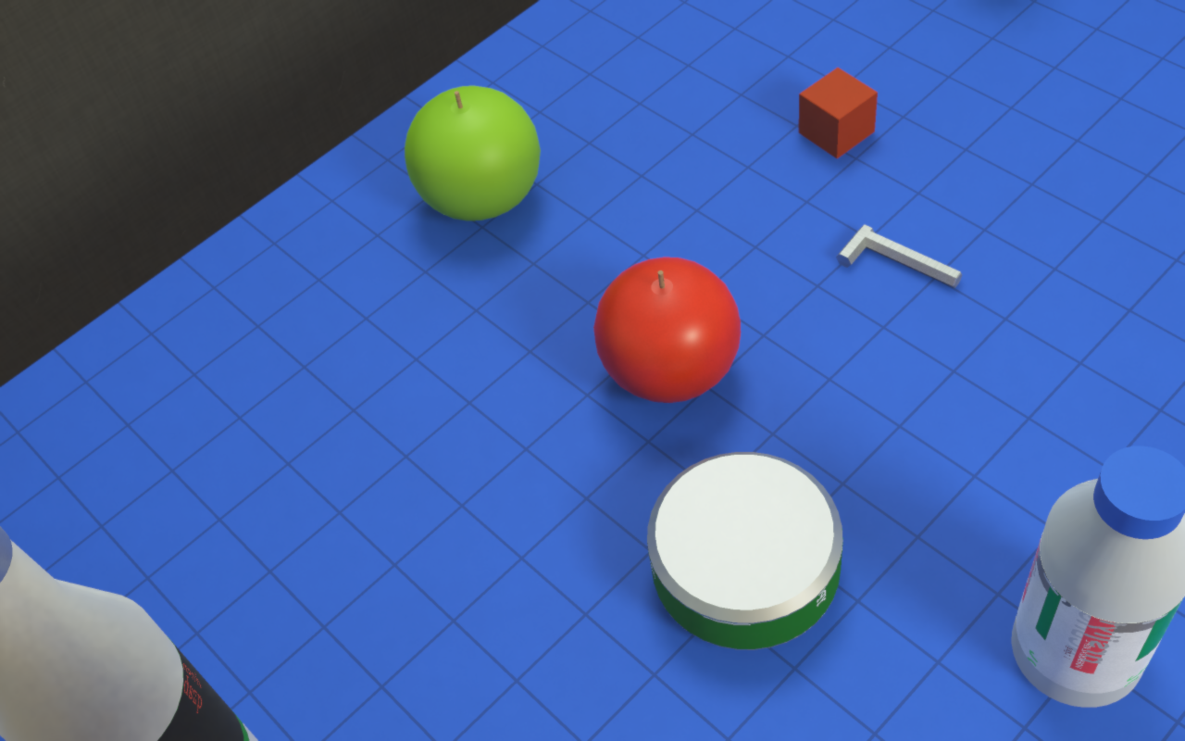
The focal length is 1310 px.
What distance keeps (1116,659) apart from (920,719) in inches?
3.36

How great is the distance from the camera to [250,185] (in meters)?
1.240

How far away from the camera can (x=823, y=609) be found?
57.0cm

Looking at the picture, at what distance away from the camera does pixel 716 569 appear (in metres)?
0.560

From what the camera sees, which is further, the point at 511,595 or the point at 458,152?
the point at 458,152

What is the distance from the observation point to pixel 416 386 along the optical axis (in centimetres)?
68.2

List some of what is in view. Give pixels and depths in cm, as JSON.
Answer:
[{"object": "can", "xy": [745, 550], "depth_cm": 56.4}, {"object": "bottle", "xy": [1104, 580], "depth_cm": 46.7}]

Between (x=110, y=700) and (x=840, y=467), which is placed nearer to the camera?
(x=110, y=700)

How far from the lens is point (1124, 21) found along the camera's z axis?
782 mm

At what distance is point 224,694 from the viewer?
0.591 m

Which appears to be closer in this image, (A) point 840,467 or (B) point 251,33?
(A) point 840,467

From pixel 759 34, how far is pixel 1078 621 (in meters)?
0.450

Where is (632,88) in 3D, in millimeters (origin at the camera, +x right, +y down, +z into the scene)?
(25, -172, 798)

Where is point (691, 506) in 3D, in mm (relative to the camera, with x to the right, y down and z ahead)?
(44, 60, 580)

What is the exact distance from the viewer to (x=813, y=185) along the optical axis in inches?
28.87

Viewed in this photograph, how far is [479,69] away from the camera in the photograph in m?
0.825

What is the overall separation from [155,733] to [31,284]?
2.529 ft

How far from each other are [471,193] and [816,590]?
288mm
